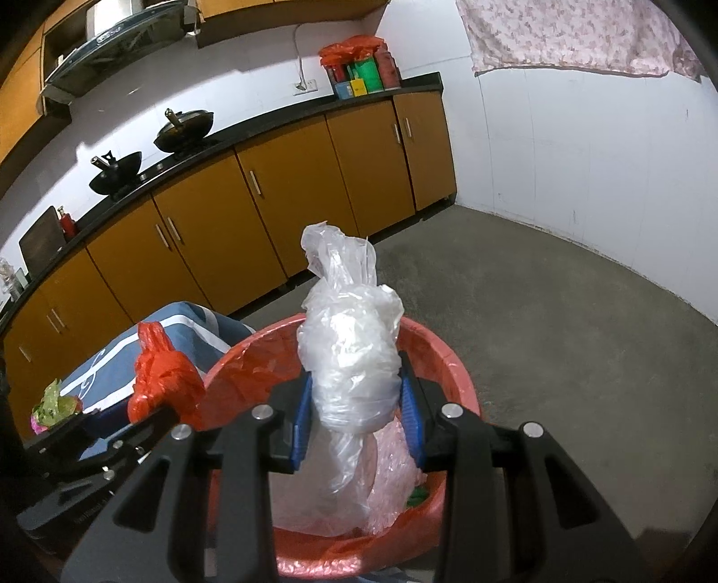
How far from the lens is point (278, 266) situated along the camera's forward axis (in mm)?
1220

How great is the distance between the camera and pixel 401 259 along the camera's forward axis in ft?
4.230

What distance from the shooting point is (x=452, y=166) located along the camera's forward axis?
1.486 metres

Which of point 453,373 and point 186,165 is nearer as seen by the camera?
point 453,373

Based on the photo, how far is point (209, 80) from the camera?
1.054 metres

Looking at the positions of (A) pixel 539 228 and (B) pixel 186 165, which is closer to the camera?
(B) pixel 186 165

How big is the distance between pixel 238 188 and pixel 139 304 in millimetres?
667

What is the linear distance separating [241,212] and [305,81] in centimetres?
105.6

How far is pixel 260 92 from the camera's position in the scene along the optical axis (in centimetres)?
124.6

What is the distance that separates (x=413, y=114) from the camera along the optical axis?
47.26 inches

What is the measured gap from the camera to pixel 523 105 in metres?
0.881

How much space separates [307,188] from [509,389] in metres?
1.081

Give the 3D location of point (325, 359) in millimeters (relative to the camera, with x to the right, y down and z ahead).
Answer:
(-12, 24, 96)

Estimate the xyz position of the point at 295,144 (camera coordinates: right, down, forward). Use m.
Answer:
(-0.263, -0.623, 1.017)

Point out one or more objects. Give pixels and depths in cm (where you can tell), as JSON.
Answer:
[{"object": "greenish wrapper", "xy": [56, 404]}, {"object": "grey floor", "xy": [561, 314], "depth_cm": 77.2}]

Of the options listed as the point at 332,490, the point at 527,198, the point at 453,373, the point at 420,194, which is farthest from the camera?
the point at 420,194

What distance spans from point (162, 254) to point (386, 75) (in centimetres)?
159.6

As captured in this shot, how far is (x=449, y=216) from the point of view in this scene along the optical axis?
60.25 inches
